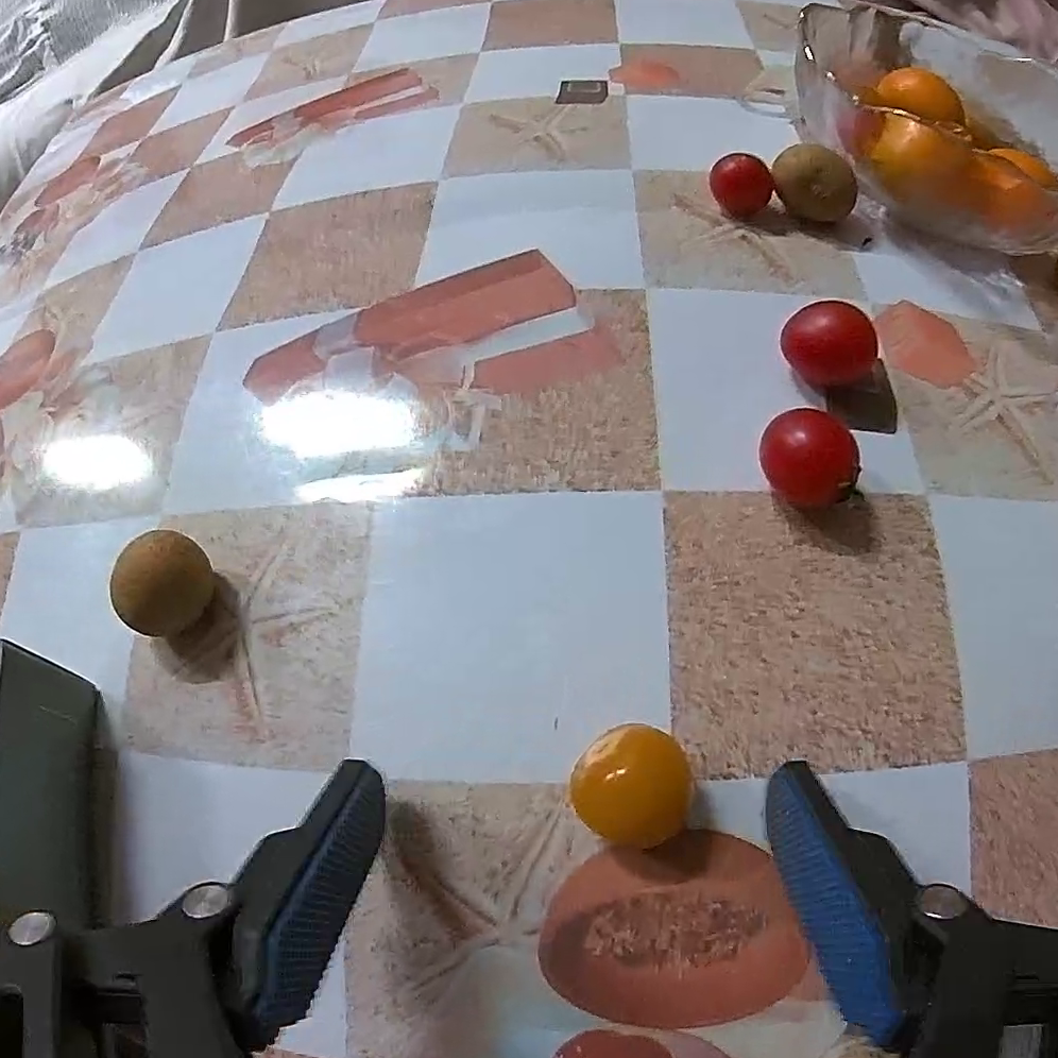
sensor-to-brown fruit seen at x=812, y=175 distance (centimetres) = 16
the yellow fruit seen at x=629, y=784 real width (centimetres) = 2
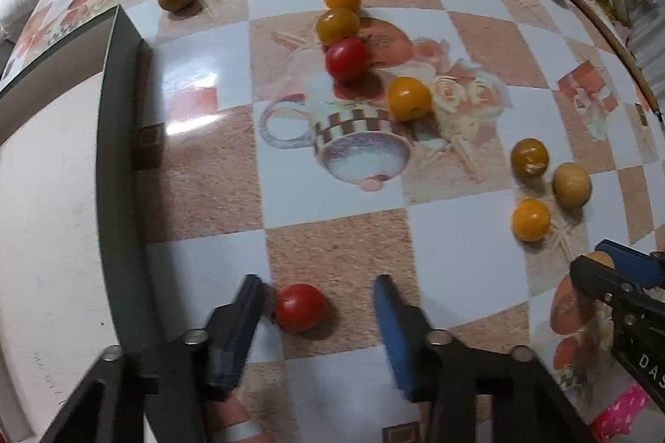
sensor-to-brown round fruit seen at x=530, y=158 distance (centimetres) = 12
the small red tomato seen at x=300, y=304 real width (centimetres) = 2
